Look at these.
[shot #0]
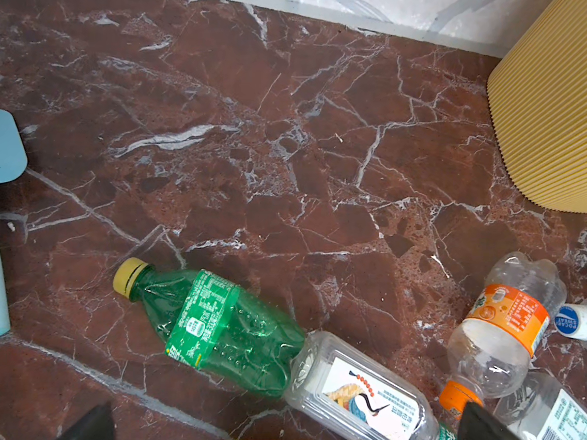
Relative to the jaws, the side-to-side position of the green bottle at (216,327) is 2 inches to the left.
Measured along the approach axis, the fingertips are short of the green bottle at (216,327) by 6 inches.
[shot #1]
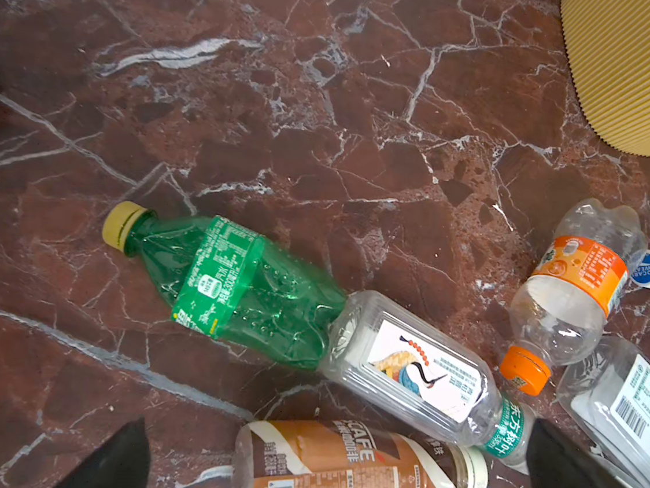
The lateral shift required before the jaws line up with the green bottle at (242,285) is 2 inches to the left.
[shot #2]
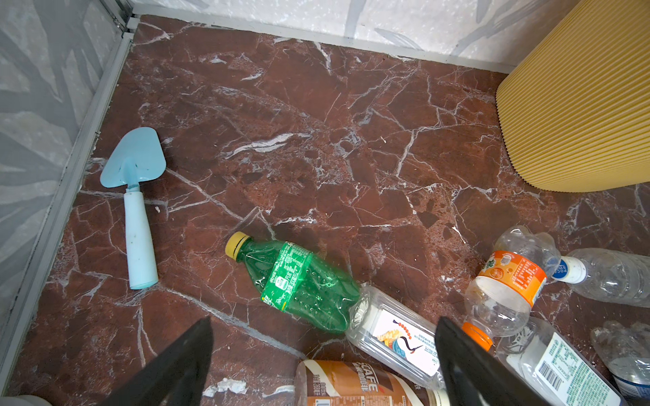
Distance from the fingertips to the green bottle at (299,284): 6 inches.
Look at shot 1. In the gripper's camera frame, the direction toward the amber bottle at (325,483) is down.
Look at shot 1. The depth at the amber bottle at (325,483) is 8 inches.
